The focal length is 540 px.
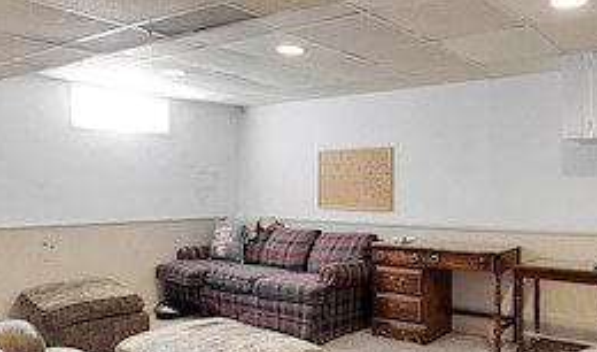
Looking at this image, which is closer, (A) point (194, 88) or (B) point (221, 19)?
(B) point (221, 19)

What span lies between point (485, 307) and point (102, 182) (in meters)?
3.89

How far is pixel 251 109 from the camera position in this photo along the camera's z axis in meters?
6.71

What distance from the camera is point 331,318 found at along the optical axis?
178 inches

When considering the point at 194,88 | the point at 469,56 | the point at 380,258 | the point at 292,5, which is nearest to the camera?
the point at 292,5

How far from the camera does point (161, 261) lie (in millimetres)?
6225

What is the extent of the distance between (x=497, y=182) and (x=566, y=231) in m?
0.73

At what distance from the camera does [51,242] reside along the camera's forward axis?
5555 millimetres

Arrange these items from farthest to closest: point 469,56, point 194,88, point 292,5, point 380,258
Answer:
point 194,88, point 380,258, point 469,56, point 292,5

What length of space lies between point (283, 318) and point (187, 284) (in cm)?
144

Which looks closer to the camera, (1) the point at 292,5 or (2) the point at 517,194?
(1) the point at 292,5

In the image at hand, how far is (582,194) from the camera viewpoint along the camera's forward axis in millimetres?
3854

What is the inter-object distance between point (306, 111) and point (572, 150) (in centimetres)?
291

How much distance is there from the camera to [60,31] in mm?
3605

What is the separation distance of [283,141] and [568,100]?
3298mm

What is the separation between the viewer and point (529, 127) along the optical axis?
4204 mm

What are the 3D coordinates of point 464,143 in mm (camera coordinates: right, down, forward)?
(1490, -280, 4627)

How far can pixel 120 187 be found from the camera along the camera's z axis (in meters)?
6.05

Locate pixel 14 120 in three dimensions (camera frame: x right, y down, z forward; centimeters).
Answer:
(-230, -41, 552)

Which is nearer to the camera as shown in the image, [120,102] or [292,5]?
[292,5]

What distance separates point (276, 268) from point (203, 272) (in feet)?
2.40

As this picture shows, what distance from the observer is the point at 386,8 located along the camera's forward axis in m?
2.95

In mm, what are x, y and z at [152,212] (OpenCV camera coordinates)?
(-1415, 435, 6269)
